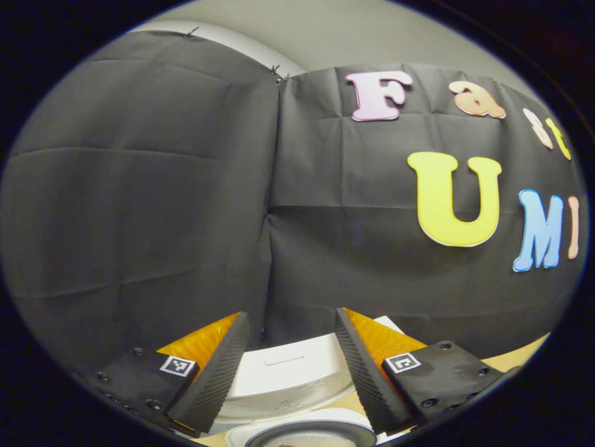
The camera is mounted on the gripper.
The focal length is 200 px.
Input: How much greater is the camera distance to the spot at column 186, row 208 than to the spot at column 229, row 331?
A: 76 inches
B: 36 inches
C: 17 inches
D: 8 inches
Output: C
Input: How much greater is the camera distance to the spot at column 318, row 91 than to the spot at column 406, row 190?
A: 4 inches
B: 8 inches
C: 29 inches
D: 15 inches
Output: B
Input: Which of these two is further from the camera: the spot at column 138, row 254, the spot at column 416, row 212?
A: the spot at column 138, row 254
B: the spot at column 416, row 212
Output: B
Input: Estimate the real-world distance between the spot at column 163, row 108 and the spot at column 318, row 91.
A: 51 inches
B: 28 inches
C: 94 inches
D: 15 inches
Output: B
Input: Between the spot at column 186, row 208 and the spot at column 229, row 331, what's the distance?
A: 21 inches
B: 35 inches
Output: A
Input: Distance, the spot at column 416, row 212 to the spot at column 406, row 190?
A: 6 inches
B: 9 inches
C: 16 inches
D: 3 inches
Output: D
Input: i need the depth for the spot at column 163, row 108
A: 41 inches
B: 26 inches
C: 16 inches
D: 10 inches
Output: C
